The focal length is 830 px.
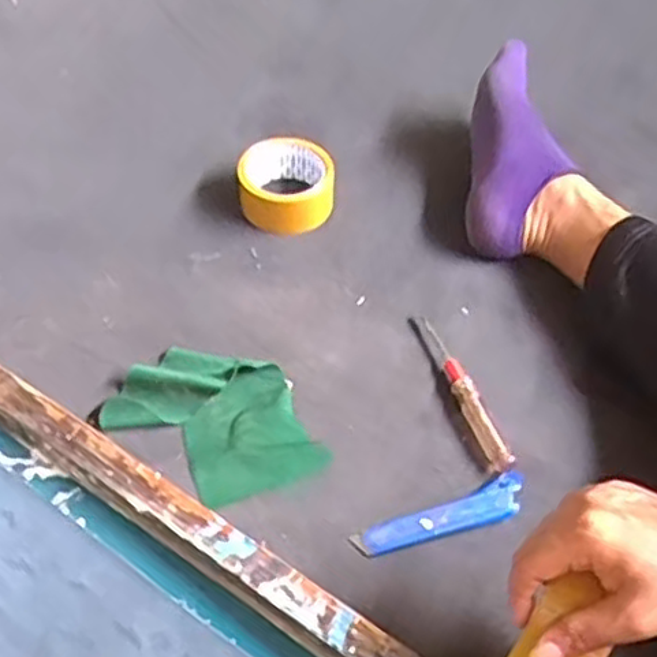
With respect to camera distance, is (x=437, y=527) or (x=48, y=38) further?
(x=48, y=38)

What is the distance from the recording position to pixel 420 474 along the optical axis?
66.6 cm

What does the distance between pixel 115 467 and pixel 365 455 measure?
19.3 centimetres

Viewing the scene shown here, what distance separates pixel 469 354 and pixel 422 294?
7.5 cm

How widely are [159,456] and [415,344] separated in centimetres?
23.9

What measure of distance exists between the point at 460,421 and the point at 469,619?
15.6 cm

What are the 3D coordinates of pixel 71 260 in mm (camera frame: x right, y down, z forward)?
(-243, -65, 796)

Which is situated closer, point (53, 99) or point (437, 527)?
point (437, 527)

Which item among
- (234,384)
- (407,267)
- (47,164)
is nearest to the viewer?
(234,384)

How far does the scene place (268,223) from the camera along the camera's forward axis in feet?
2.677

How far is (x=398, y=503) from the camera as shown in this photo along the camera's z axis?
0.655m

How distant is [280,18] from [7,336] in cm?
52.9

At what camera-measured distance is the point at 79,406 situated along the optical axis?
70.8 cm

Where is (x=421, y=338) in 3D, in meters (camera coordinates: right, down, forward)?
(0.083, 0.008, 0.736)

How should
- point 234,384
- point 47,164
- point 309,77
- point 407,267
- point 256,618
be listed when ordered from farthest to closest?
point 309,77
point 47,164
point 407,267
point 234,384
point 256,618

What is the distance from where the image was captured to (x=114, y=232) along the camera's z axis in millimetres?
813

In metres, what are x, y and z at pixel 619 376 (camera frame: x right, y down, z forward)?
(0.237, 0.039, 0.668)

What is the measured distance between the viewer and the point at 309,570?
632 mm

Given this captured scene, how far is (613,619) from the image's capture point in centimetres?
46.3

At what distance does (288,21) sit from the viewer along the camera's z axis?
101.2 centimetres

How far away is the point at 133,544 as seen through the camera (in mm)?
631

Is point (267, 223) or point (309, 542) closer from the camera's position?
point (309, 542)

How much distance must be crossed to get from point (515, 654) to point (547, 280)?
14.64 inches
